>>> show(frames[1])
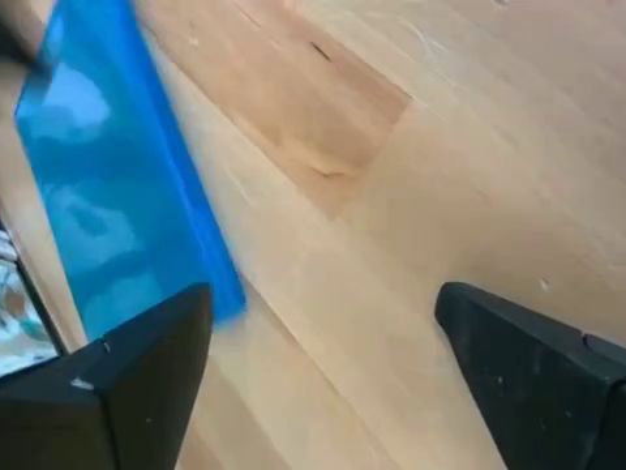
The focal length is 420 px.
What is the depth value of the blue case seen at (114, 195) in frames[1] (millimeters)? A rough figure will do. 173
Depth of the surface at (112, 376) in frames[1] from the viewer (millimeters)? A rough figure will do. 60
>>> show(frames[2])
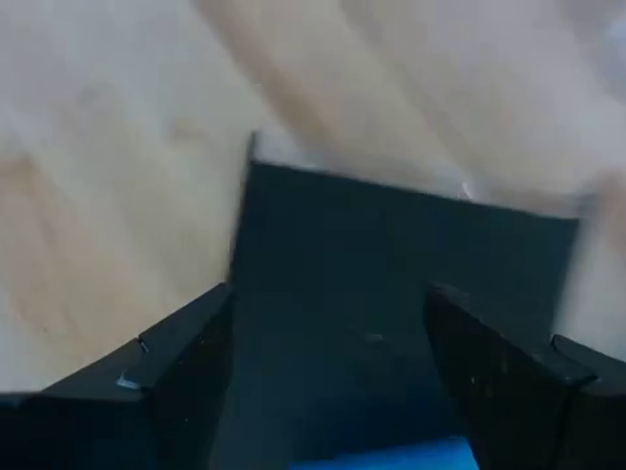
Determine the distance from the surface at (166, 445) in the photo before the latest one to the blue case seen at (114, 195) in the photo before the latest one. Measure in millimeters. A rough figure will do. 123
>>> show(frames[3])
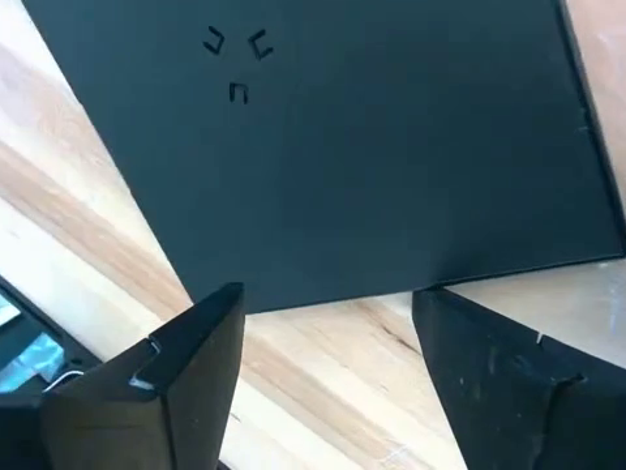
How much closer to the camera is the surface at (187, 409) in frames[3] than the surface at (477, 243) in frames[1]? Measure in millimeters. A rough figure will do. 26
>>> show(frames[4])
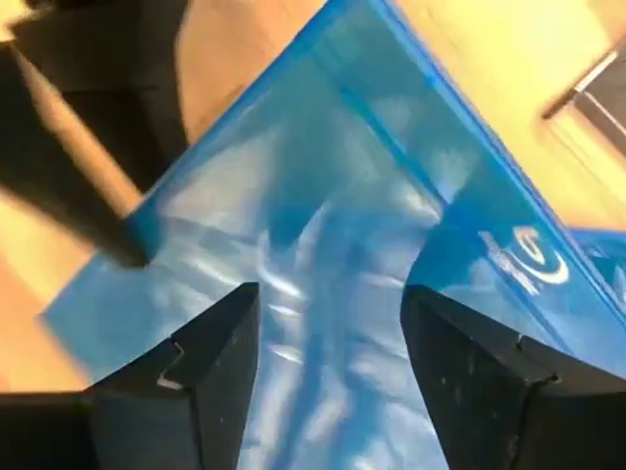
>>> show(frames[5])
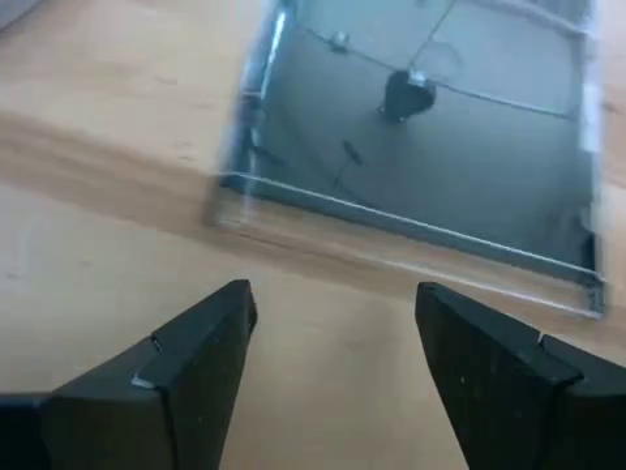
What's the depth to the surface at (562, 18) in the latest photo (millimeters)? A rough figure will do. 177
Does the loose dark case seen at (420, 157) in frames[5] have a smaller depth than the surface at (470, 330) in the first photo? no
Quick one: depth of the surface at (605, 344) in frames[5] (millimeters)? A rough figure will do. 131
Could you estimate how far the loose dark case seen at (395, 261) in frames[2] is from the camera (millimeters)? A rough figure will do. 157
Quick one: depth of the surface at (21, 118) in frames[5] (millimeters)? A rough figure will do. 99
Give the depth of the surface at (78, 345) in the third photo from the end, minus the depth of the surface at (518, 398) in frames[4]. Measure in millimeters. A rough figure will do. 128
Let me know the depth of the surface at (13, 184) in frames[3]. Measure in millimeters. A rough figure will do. 153
